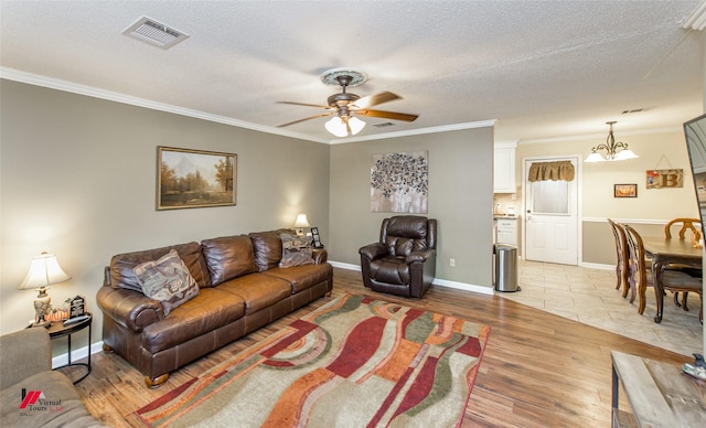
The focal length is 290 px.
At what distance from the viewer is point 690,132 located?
166 centimetres

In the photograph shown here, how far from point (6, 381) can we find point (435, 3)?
309 centimetres

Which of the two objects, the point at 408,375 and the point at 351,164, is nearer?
the point at 408,375

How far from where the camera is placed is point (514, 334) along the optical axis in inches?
121

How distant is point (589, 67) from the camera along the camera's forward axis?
2467 millimetres

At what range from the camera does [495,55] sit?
7.30 feet

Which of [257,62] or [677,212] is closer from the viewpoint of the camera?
[257,62]

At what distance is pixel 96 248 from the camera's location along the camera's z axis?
9.46 ft

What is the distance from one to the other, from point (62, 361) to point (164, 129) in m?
2.44

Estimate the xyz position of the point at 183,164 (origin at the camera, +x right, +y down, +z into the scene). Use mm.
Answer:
(-2058, -597, 3551)

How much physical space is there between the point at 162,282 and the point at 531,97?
4164 mm

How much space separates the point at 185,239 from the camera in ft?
11.8

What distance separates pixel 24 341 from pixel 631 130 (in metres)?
7.98

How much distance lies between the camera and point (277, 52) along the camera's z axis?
2152 mm

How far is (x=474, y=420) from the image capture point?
6.29 feet

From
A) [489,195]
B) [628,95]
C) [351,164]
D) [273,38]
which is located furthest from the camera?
[351,164]

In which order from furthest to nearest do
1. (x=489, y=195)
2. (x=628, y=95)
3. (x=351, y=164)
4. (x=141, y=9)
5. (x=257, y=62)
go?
(x=351, y=164), (x=489, y=195), (x=628, y=95), (x=257, y=62), (x=141, y=9)

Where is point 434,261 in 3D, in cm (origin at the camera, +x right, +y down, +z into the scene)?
(126, 74, 453)

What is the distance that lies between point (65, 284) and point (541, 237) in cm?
756

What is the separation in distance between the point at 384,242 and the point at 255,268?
2.09 metres

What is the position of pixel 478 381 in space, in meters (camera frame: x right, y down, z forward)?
(0.99, 1.32, 2.32)

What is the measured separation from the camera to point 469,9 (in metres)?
1.64

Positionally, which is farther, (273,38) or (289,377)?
(289,377)
